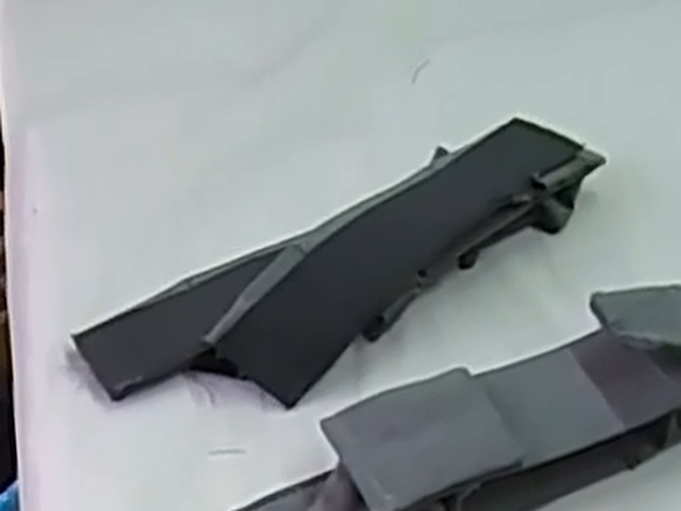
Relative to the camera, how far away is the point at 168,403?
436 mm

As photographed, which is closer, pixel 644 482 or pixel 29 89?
pixel 644 482

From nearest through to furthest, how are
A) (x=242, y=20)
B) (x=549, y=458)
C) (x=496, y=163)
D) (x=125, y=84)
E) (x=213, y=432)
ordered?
(x=549, y=458) → (x=213, y=432) → (x=496, y=163) → (x=125, y=84) → (x=242, y=20)

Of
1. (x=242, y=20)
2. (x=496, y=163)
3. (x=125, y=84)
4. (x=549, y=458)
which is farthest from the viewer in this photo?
(x=242, y=20)

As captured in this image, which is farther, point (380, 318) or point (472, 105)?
point (472, 105)

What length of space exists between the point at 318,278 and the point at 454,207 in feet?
0.22

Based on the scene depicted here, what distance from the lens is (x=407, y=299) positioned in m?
0.46

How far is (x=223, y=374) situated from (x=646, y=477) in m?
0.16

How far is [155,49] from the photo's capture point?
65.1 centimetres

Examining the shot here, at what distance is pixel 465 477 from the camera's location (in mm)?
364

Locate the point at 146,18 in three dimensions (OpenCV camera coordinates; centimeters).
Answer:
(-11.4, -13.9, 69.0)

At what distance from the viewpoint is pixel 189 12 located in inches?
27.46

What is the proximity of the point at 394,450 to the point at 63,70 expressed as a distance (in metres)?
0.36

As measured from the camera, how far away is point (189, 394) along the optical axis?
0.44 m

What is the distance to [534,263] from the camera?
1.638 ft

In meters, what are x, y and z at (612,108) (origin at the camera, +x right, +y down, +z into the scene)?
(0.148, -0.080, 0.637)

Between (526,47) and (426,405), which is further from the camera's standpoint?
(526,47)

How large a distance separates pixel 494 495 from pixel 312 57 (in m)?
0.34

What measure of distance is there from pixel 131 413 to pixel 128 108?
0.22m

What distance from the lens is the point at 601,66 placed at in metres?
0.66

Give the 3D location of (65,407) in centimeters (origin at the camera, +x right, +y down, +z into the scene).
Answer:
(-10.3, 5.7, 44.0)

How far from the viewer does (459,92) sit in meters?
0.63
